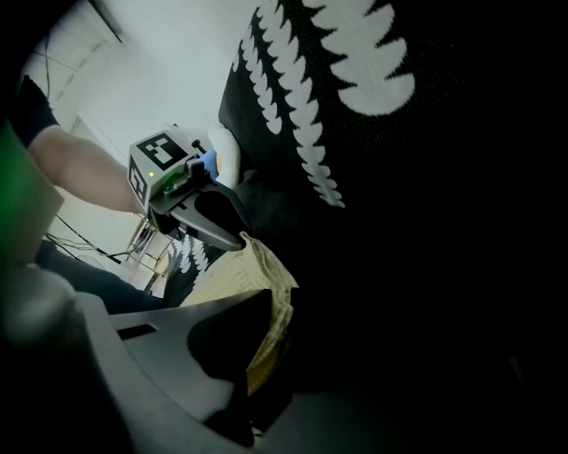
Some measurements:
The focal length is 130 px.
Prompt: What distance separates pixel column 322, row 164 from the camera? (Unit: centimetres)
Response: 12.1

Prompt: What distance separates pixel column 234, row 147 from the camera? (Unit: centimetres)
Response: 36.9

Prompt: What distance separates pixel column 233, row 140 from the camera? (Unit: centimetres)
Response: 36.1

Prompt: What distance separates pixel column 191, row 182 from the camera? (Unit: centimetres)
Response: 16.2

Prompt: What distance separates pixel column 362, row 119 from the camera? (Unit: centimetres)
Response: 6.1

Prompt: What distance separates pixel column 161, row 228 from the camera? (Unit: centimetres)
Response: 14.3

